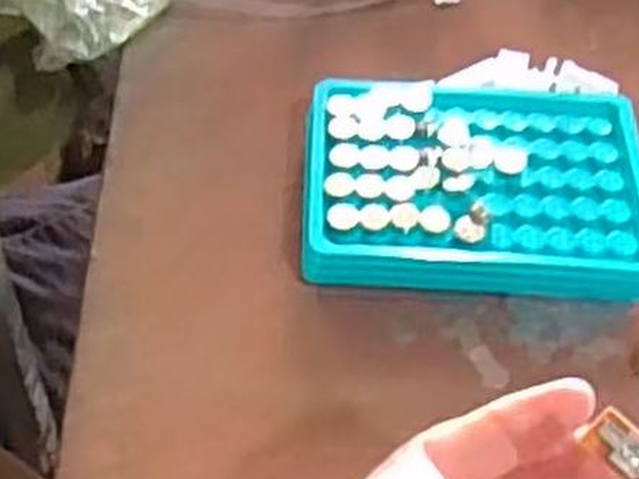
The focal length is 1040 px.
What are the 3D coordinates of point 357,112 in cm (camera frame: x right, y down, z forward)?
(1.5, -5.3, 43.4)

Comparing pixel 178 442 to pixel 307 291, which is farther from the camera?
pixel 307 291

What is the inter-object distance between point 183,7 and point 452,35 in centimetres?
13.2

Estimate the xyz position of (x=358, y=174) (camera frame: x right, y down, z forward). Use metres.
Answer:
(0.015, -0.025, 0.410)

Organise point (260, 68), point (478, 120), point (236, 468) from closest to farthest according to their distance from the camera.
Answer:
point (236, 468)
point (478, 120)
point (260, 68)

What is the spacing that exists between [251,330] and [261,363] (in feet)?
0.050

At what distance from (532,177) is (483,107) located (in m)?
0.043

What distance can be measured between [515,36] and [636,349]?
0.188 meters

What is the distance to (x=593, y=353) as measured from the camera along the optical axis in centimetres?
39.1

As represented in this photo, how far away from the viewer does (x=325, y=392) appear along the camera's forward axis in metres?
0.380

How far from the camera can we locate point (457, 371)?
1.271ft

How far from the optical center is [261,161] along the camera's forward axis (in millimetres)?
452

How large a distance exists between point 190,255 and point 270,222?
3.6 centimetres

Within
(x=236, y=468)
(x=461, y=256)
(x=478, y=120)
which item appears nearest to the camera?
(x=236, y=468)

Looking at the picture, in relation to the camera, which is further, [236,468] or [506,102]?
[506,102]

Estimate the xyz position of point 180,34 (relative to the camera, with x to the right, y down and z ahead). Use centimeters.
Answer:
(-6.7, -9.9, 49.9)

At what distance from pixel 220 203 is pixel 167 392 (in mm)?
95

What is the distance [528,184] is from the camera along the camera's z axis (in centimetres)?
41.7

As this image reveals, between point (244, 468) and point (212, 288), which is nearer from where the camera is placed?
point (244, 468)

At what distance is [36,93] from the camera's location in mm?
564

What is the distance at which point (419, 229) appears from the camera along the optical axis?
1.299ft

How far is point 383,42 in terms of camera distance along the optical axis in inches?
19.97

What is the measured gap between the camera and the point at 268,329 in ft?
1.296
